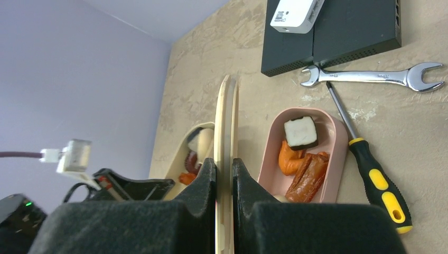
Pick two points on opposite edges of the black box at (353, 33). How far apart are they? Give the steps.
True span ≈ 10.6 cm
Edges: (314, 33), (400, 33)
Span in the image = 400 - 314 = 86 px
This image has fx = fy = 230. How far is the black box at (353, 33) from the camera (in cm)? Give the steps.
Distance = focal length · true span / span in the image = 230 · 10.6 / 86 = 28.3 cm
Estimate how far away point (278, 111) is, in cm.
38.7
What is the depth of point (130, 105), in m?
0.742
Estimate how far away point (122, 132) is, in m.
0.720
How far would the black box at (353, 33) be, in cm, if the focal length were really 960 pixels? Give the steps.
Distance = focal length · true span / span in the image = 960 · 10.6 / 86 = 118.3 cm
